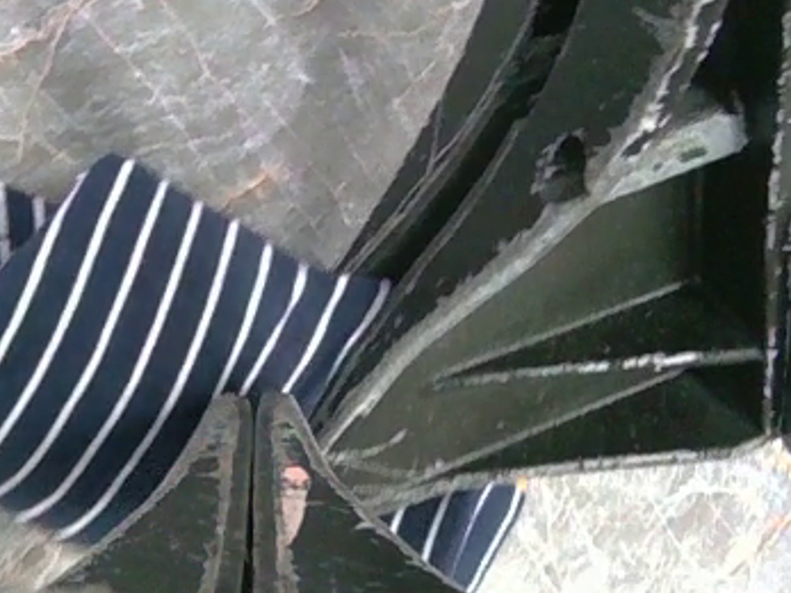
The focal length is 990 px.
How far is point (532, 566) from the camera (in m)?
0.225
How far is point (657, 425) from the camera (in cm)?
15.7
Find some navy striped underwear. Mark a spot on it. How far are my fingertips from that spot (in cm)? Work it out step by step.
Where the fingertips would meet: pixel (255, 418), depth ≈ 14.9 cm
Navy striped underwear: pixel (94, 309), depth ≈ 15.4 cm
Forward = object depth - fingertip depth = 15.4 - 14.9 = 0.5 cm
Right of the fingertips ≈ -2.5 cm
Down from the fingertips ≈ -1.6 cm
Straight-line distance = √(forward² + right² + down²) = √(0.5² + (-2.5)² + (-1.6)²) = 3.0 cm
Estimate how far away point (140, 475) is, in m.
0.155
